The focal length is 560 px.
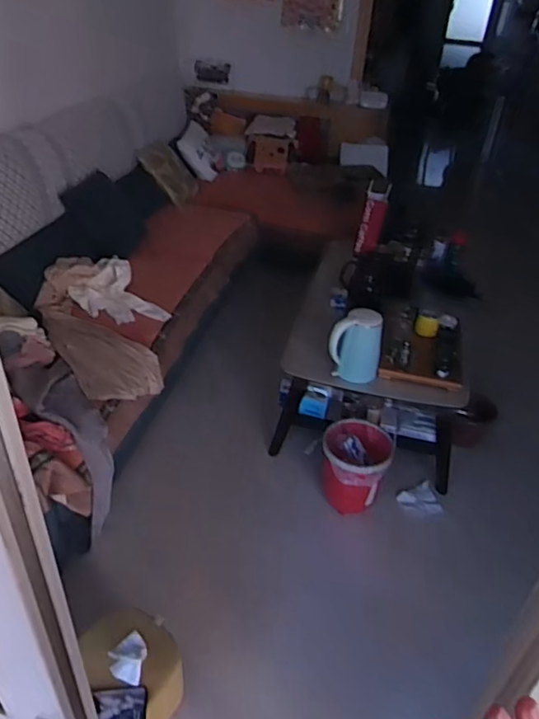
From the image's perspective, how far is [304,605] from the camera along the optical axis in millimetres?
2004

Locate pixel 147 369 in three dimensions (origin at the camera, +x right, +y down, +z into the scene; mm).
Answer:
(-442, 37, 2020)

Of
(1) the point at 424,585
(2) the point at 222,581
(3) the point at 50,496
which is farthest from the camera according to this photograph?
(2) the point at 222,581

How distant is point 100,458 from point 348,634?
40.12 inches

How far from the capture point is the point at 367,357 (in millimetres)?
1904

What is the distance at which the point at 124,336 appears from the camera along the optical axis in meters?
2.203

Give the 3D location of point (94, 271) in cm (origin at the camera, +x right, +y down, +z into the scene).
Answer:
(-77.6, -38.9, 246.1)

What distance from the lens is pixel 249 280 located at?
2.801 metres

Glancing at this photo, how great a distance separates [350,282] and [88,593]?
146.4 centimetres

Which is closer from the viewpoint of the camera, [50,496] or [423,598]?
[50,496]

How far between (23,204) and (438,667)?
7.675 feet

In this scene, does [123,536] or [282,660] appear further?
[123,536]

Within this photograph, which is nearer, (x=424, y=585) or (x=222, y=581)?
(x=424, y=585)

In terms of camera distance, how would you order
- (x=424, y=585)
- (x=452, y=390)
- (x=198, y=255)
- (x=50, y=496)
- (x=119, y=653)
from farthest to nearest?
(x=198, y=255) > (x=452, y=390) > (x=424, y=585) > (x=50, y=496) > (x=119, y=653)

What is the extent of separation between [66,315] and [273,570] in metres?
1.305

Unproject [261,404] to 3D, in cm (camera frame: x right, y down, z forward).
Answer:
(-3.2, 18.2, 224.8)

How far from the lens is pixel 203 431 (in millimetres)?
2339

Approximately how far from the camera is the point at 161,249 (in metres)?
2.800

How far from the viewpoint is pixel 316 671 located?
1.910 metres

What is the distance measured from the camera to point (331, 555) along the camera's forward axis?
1.987 meters

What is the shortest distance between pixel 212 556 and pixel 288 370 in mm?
811

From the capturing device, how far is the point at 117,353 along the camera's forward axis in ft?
6.571

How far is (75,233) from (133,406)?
1059mm
